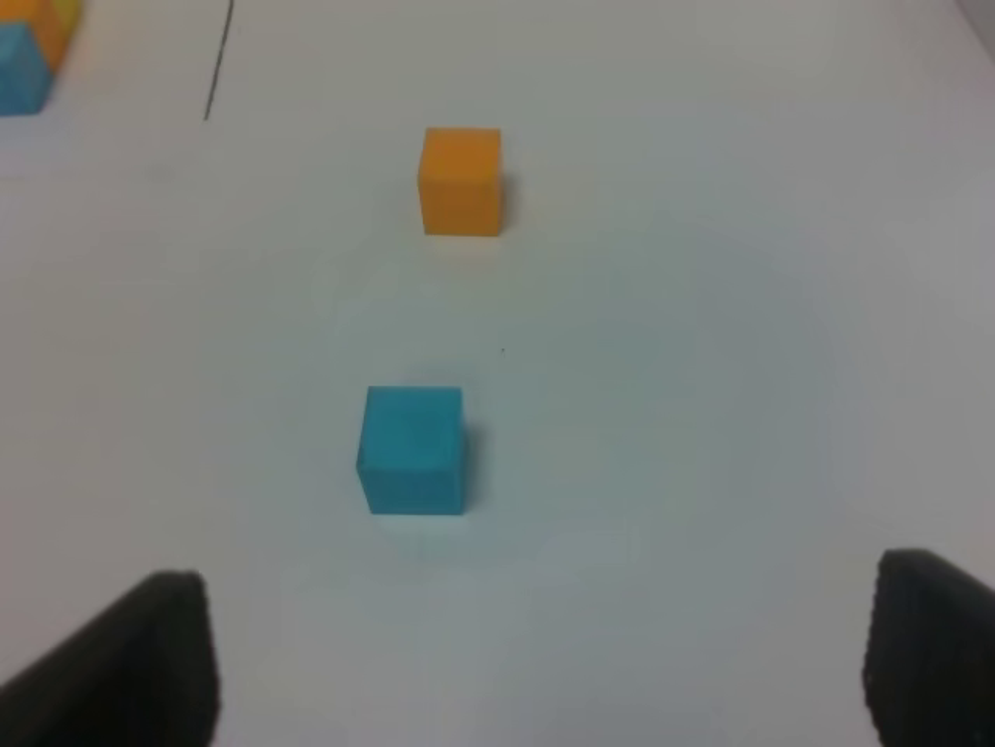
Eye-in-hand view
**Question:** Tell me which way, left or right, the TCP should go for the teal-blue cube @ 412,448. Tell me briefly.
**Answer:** Aligning the TCP with the teal-blue cube @ 412,448 requires a shift to the left.

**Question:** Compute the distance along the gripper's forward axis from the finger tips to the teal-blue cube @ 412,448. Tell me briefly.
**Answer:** The approach-axis offset between the TCP and the teal-blue cube @ 412,448 is 23.6 cm.

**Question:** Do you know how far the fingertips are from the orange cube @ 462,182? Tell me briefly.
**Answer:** Right now, the orange cube @ 462,182 is 37.7 cm from the gripper tips.

